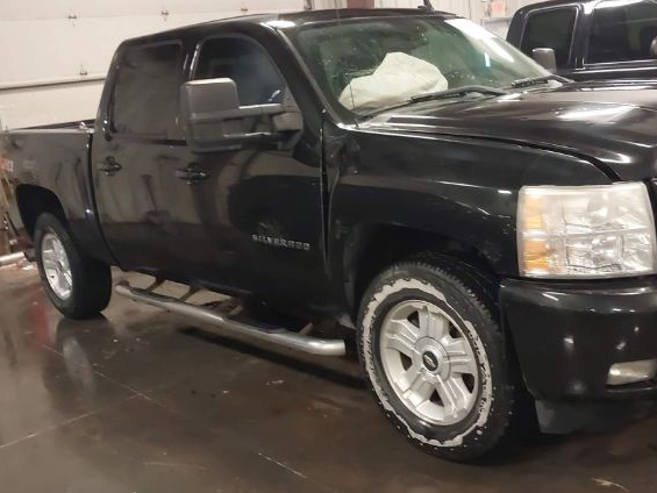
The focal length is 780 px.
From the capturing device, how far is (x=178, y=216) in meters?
4.10

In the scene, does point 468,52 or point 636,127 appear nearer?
point 636,127

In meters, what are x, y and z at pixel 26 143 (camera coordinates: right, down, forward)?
(-2.04, -0.70, 5.39)

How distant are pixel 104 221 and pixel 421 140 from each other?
2.55m

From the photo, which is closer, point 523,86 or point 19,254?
point 523,86

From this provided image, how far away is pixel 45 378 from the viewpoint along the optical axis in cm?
457

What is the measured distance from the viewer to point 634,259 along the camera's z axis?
242 centimetres

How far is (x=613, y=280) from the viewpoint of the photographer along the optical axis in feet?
8.09

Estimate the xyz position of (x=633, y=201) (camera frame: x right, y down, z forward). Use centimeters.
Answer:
(96, -14, 238)

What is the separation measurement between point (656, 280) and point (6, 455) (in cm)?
294

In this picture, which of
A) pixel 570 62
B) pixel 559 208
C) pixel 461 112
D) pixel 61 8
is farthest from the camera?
pixel 61 8

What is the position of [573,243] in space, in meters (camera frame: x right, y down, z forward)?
(0.79, -0.01, 2.44)

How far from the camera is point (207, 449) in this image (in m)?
3.46

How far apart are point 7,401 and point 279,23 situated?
2489 millimetres

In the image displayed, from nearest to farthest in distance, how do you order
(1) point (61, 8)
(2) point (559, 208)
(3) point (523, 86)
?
(2) point (559, 208) < (3) point (523, 86) < (1) point (61, 8)

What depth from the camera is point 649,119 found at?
2612 millimetres

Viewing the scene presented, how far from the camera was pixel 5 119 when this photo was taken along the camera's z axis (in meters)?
7.88

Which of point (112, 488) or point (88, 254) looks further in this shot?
point (88, 254)

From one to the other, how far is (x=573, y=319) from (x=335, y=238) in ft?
3.61

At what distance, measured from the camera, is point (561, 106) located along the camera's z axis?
2911 mm

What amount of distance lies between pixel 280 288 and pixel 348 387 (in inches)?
25.1

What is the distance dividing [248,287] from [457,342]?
137 centimetres

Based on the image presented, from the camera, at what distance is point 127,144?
438cm
